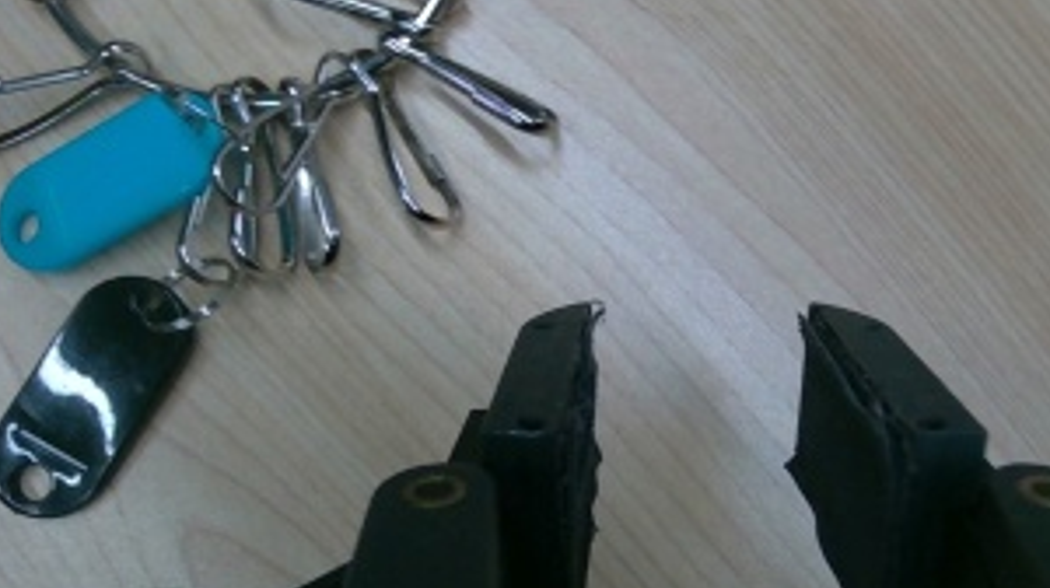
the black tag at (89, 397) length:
1.8in
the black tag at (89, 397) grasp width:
0.9in
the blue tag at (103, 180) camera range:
5.4in
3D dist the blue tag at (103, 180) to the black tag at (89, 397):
1.6in
